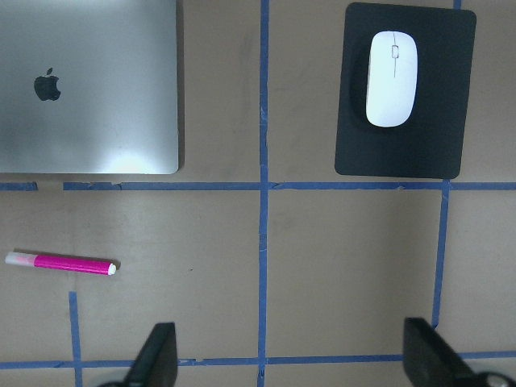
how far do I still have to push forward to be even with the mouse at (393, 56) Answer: Roughly 30.5 centimeters ahead of the tips.
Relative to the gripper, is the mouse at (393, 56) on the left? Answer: no
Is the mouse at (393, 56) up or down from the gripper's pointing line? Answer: You'd move up.
